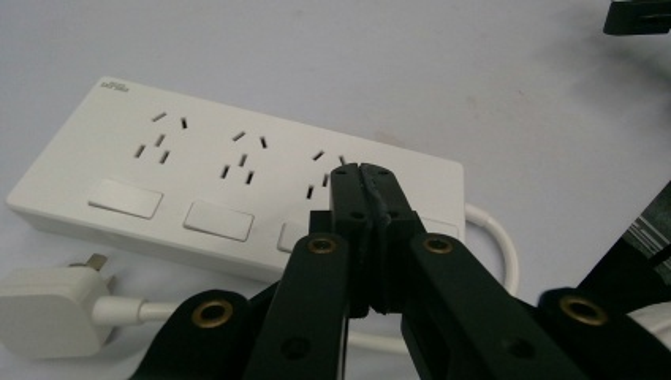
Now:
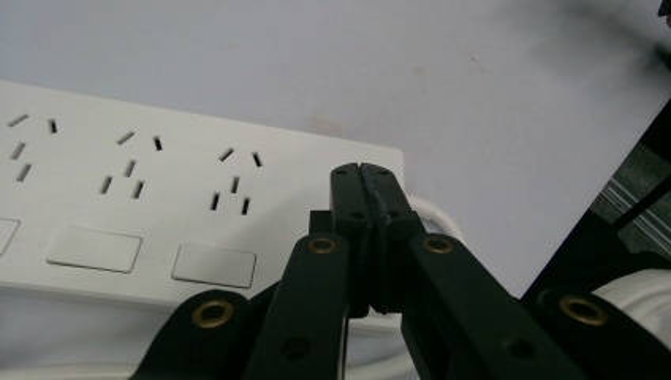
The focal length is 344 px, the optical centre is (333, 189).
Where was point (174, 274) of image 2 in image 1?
[280, 246]
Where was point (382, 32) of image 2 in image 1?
[439, 64]
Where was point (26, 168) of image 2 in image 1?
[165, 154]
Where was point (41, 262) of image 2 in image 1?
[180, 226]
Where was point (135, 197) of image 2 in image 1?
[247, 183]
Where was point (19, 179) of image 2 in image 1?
[161, 162]
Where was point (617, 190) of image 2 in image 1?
[650, 233]
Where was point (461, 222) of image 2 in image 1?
[508, 231]
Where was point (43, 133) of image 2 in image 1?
[177, 128]
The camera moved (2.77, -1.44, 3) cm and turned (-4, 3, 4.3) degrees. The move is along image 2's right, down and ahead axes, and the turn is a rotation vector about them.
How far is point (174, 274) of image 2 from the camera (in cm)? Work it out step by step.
In image 1: (280, 246)
Lens distortion: small
Without the rotation = (280, 246) rotated by (4, -3, -4.3) degrees = (266, 226)
Shift in x = 266 - 174 = 92 px
Pixels from centre = 266 - 333 = -67 px
Depth = (focal length * move right - pixels from centre * move ahead) / shift = (344 * 2.77 - (-67) * 3) / 92 = (952.88 - (-201)) / 92 = 1153.88 / 92 = 12.5 cm
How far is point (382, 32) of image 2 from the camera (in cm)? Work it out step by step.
In image 1: (439, 64)
Lens distortion: small
Without the rotation = (439, 64) rotated by (4, -3, -4.3) degrees = (412, 31)
Shift in x = 412 - 382 = 30 px
Pixels from centre = 412 - 333 = 79 px
Depth = (focal length * move right - pixels from centre * move ahead) / shift = (344 * 2.77 - 79 * 3) / 30 = (952.88 - 237) / 30 = 715.88 / 30 = 23.9 cm
